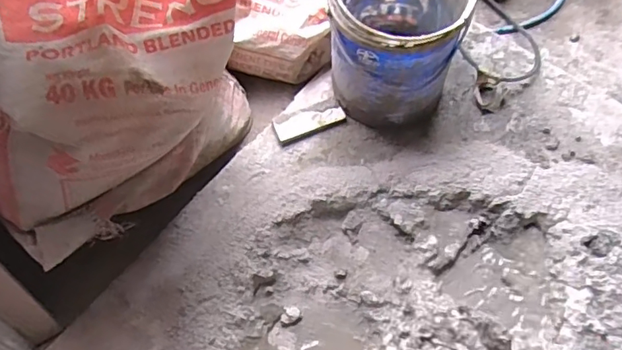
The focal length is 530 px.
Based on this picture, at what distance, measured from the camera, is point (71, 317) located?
2.238 feet

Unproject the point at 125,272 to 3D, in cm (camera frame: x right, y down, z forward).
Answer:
(-24.5, 12.9, 69.5)

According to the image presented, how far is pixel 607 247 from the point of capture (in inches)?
25.46

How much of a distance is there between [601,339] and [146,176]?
0.565m

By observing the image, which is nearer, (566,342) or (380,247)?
(566,342)

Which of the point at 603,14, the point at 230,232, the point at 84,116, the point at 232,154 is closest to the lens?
the point at 84,116

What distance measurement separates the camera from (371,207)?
2.296ft

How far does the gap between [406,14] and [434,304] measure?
42.1cm

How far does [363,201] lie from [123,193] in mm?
301

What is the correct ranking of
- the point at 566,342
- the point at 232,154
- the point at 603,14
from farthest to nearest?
the point at 603,14 > the point at 232,154 > the point at 566,342

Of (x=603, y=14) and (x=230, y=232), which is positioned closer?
(x=230, y=232)

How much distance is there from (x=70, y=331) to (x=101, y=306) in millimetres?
46

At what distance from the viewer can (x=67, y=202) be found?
587 mm

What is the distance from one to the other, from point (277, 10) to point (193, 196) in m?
0.296

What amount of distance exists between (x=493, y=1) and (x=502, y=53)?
121mm

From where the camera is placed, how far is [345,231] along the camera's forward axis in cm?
69.4

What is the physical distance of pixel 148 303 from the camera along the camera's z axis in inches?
26.58

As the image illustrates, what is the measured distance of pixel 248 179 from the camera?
0.742m

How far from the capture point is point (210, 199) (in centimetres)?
73.1

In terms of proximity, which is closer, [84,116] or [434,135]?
[84,116]

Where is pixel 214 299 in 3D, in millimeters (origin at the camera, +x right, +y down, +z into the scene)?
(-116, 151, 636)

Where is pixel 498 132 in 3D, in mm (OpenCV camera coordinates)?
(269, -61, 753)

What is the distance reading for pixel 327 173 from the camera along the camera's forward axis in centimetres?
72.1
